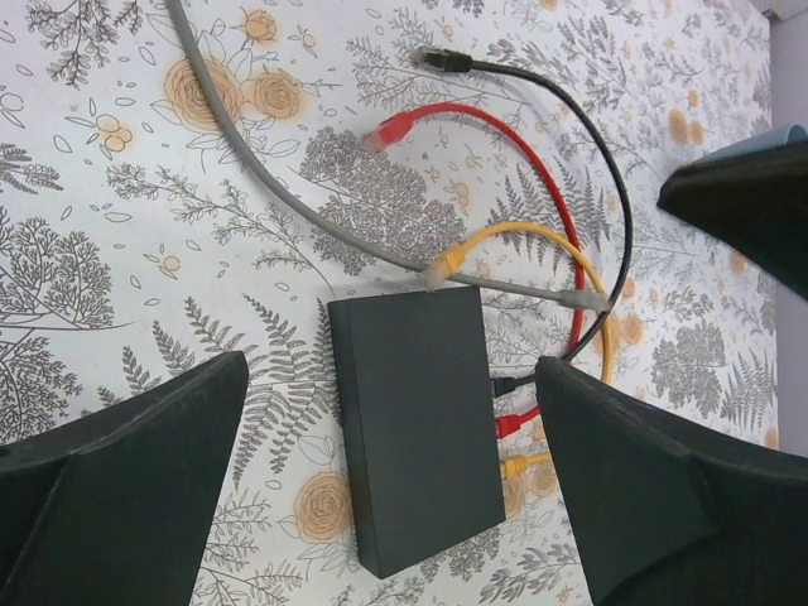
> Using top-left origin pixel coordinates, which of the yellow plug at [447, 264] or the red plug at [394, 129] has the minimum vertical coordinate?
the red plug
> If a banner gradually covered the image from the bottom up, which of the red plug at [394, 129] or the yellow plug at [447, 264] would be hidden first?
the yellow plug
